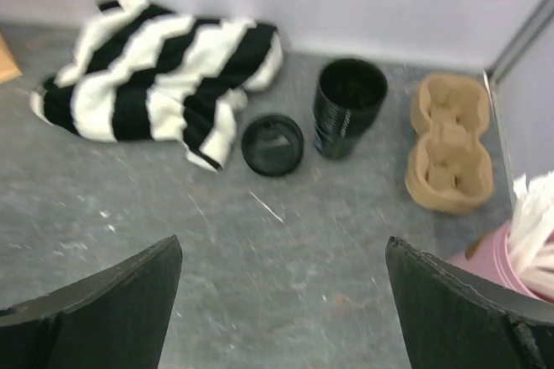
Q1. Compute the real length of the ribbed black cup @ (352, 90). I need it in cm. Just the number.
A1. 14.4

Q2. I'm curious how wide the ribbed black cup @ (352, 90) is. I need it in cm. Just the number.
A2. 8.1

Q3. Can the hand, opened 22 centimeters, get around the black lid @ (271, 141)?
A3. Yep.

